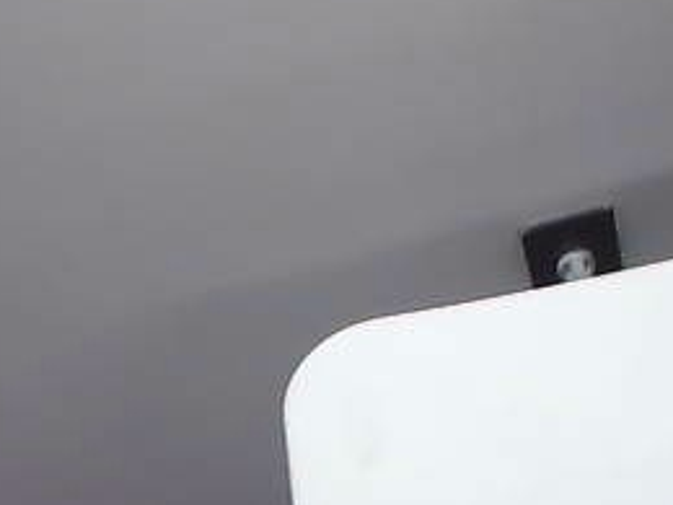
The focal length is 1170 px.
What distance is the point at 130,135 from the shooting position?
90.5cm

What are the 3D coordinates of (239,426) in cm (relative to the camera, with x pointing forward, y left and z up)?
(116.0, 9.2, -16.4)

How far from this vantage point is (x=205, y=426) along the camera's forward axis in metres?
1.154

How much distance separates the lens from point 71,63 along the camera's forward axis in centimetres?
85.3

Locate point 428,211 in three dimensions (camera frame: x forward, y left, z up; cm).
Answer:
(99.6, -7.8, 3.5)

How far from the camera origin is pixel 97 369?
3.548ft

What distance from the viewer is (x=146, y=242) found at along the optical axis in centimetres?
98.3

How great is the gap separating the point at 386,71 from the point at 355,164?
0.095 meters

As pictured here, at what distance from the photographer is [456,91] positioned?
0.909m

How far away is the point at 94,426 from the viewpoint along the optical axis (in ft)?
3.723

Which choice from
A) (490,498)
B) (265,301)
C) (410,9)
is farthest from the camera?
(265,301)

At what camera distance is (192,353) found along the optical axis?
1.083 meters

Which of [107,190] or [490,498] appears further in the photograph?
[107,190]

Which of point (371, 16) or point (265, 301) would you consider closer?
point (371, 16)

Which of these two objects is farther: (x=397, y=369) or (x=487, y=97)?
(x=487, y=97)

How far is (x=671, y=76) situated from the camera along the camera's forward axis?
922mm

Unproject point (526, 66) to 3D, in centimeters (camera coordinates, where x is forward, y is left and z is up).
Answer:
(89.8, -14.8, 14.4)

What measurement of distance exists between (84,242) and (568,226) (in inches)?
16.24

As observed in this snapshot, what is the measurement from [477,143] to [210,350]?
31.6 centimetres

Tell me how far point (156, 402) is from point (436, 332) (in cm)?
55.7

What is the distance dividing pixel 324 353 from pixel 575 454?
0.148m

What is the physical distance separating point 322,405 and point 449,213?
425mm

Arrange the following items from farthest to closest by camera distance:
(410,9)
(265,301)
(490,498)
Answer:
(265,301), (410,9), (490,498)
